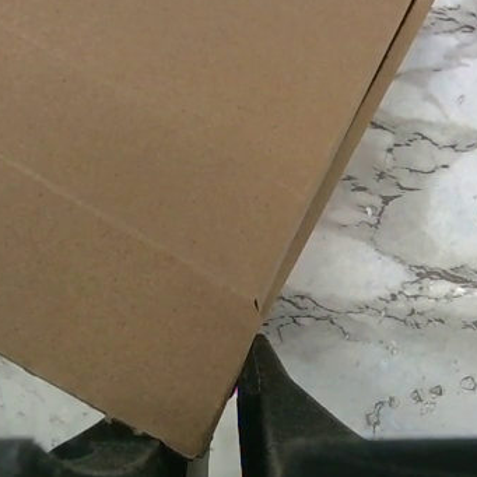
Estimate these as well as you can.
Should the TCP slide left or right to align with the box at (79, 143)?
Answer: left
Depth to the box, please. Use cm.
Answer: 11.1 cm
